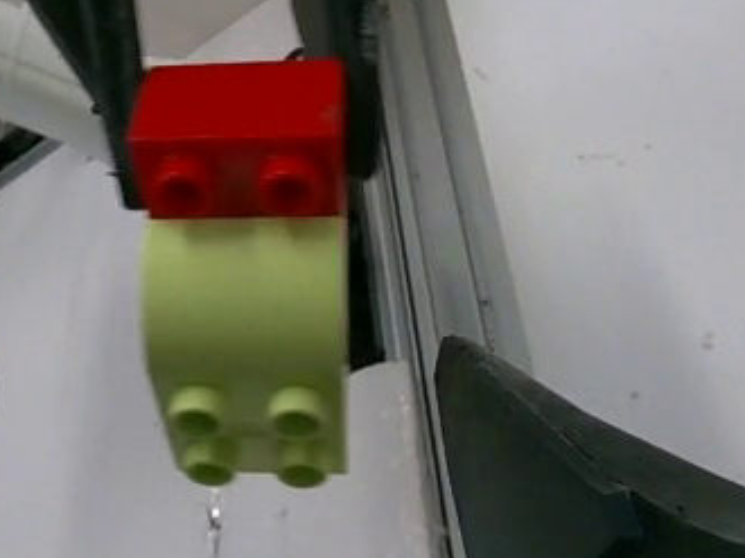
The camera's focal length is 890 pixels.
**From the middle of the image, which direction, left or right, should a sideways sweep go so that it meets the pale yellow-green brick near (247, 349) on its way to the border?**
left

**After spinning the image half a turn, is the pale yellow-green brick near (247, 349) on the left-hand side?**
no

